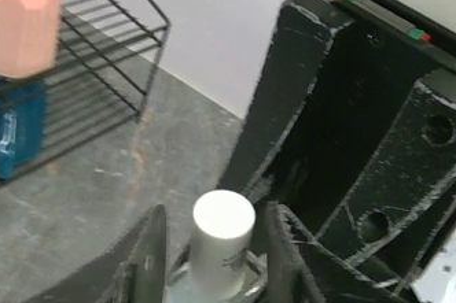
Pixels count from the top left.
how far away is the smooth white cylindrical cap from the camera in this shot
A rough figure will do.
13 centimetres
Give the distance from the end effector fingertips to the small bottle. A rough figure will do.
2 centimetres
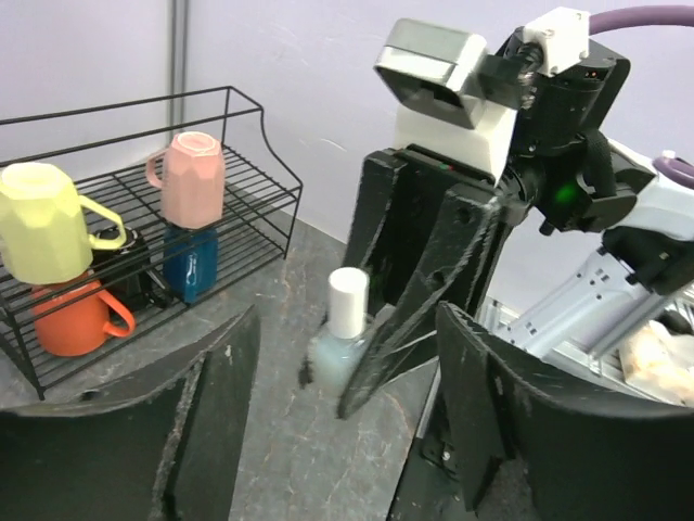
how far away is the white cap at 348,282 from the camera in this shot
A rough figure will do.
18 centimetres
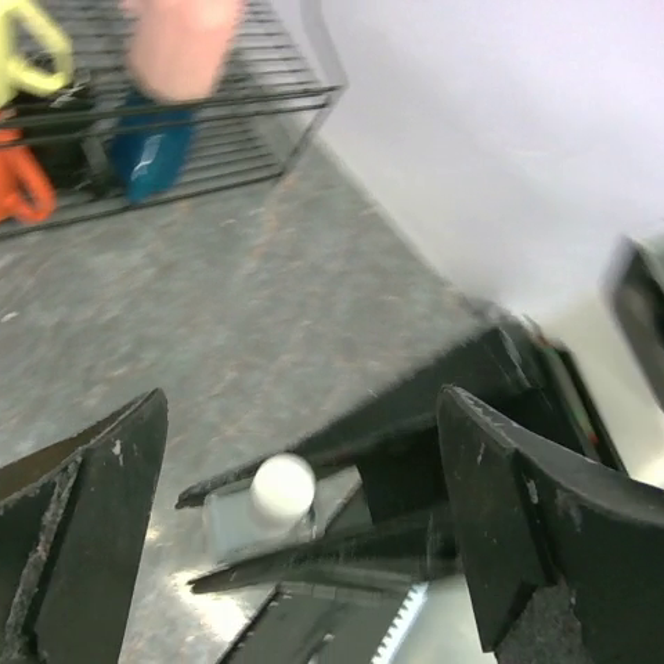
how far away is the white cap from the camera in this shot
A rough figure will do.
13 centimetres
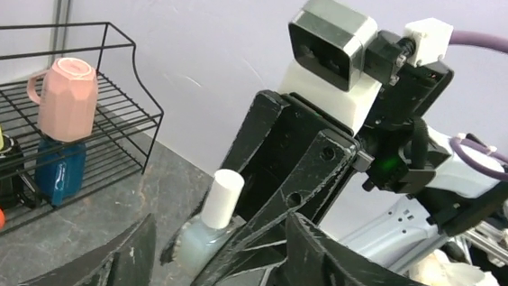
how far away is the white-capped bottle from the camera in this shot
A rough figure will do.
20 centimetres
